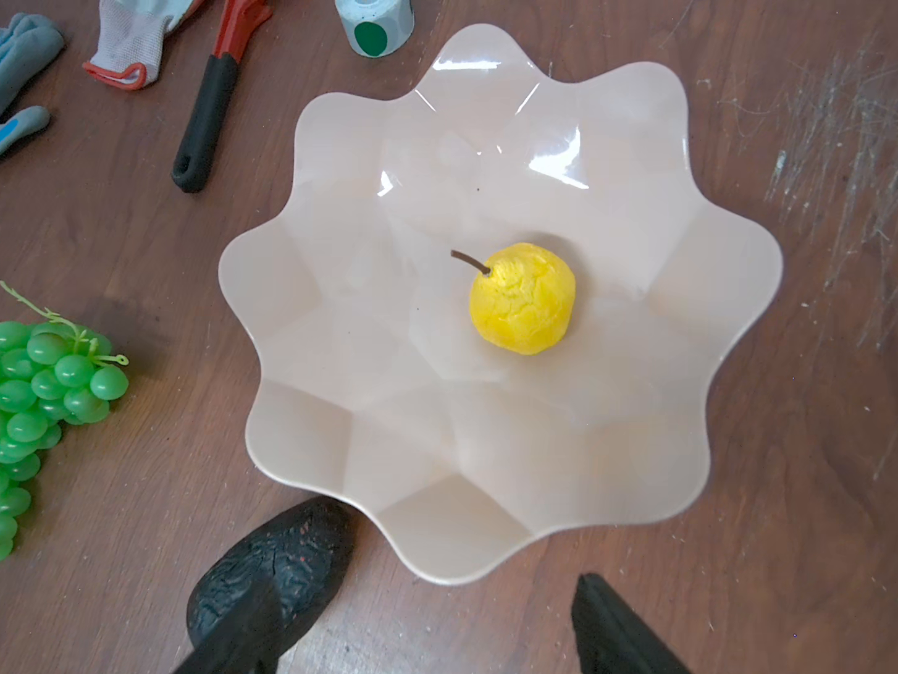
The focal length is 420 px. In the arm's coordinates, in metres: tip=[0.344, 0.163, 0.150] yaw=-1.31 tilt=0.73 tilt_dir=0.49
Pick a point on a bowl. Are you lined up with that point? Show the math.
Bowl: at (499, 480)
Going straight down, the gripper lands at: (464, 541)
Gap right in the image: about 0.014 m
Gap up in the image: about 0.022 m
Image right, in the arm's axes = (cos(yaw), sin(yaw)) = (cos(-1.31), sin(-1.31)) = (0.258, -0.966)
Image up, in the arm's axes = (-sin(yaw), cos(yaw)) = (0.966, 0.258)
Move = gap right * image right + gap up * image up = 0.014 * (0.258, -0.966) + 0.022 * (0.966, 0.258) = (0.025, -0.008) m
Target = tip + move = (0.344, 0.163) + (0.025, -0.008) = (0.369, 0.155) m
Length of the move = sqrt(0.025^2 + (-0.008)^2) = 0.026 m
Lined up (within 0.02 m)? 0.026 >= 0.02, so no
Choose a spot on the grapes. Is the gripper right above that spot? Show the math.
Grapes: at (12, 403)
Going straight down, the gripper lands at: (464, 541)
Gap right in the image: about -0.269 m
Gap up in the image: about 0.065 m
Image right, in the arm's axes = (cos(yaw), sin(yaw)) = (cos(-1.31), sin(-1.31)) = (0.258, -0.966)
Image up, in the arm's axes = (-sin(yaw), cos(yaw)) = (0.966, 0.258)
Move = gap right * image right + gap up * image up = -0.269 * (0.258, -0.966) + 0.065 * (0.966, 0.258) = (-0.007, 0.277) m
Target = tip + move = (0.344, 0.163) + (-0.007, 0.277) = (0.337, 0.440) m
Length of the move = sqrt((-0.007)^2 + 0.277^2) = 0.277 m
Lined up (within 0.02 m)? 0.277 >= 0.02, so no
